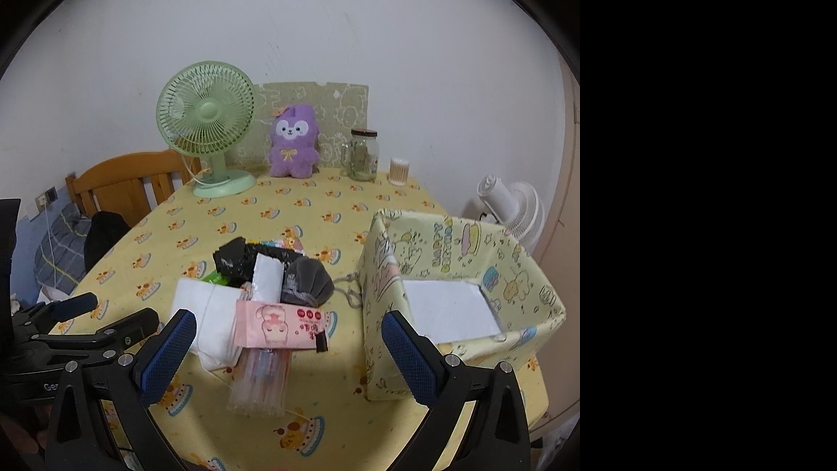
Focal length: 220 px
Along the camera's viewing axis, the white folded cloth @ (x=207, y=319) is seven inches out.
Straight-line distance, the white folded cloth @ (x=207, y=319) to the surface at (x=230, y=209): twelve inches.
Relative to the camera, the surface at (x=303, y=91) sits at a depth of twenty-one inches.
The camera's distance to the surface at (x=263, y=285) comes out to eight inches.
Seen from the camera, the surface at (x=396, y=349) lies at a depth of three inches.
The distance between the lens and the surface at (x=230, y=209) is eighteen inches.
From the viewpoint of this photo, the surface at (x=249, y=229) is fifteen inches away.
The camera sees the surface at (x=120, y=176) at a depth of twenty-nine inches.
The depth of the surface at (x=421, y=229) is eight inches.
